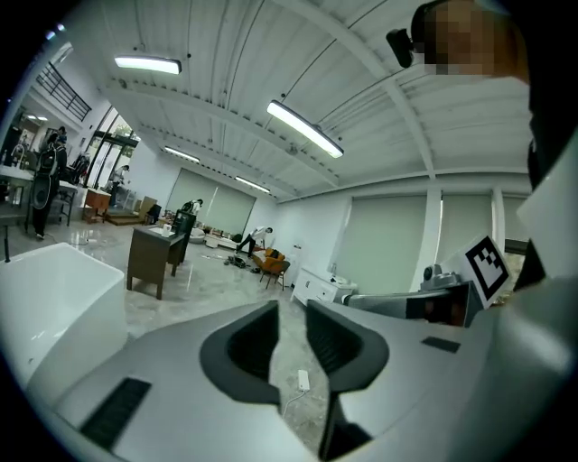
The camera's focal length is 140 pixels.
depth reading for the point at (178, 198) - 4.1 m
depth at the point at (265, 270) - 3.7 m
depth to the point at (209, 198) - 4.6 m
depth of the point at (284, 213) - 5.4 m
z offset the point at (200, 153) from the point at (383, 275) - 1.2 m
